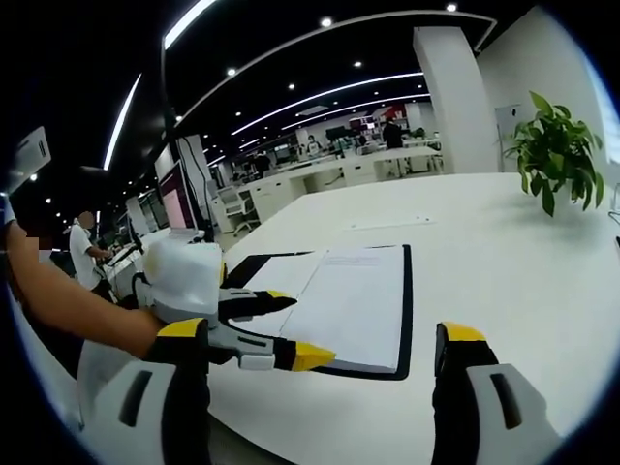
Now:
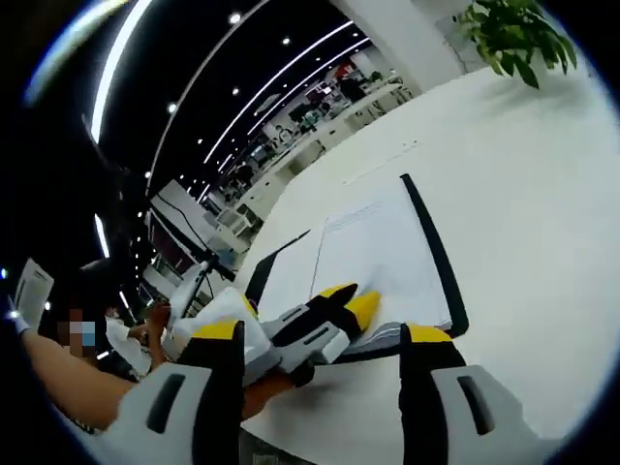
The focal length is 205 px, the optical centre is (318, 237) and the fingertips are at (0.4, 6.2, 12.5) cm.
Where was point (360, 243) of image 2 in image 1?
[349, 287]
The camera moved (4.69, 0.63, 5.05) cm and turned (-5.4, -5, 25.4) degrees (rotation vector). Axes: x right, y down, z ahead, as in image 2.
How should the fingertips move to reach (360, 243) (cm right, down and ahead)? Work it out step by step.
Match in image 1: (349, 287)
Lens distortion: small
Without the rotation = (349, 287) rotated by (5.4, 5, -25.4) degrees = (381, 246)
Parallax in x = 381 - 360 = 21 px
Pixels from centre = 381 - 318 = 63 px
Depth = (focal length * move right - pixels from centre * move ahead) / parallax = (205 * 4.69 - 63 * 5.05) / 21 = (961.45 - 318.15) / 21 = 643.3 / 21 = 30.6 cm
Right of the camera ≈ 6.5 cm
Down from the camera ≈ 0.9 cm
Offset = (right, down, depth) - fingertips = (6.5, 0.9, 30.6) - (0.4, 6.2, 12.5) = (6.1, -5.3, 18.1) cm
Would closing now pinch that exact spot? no
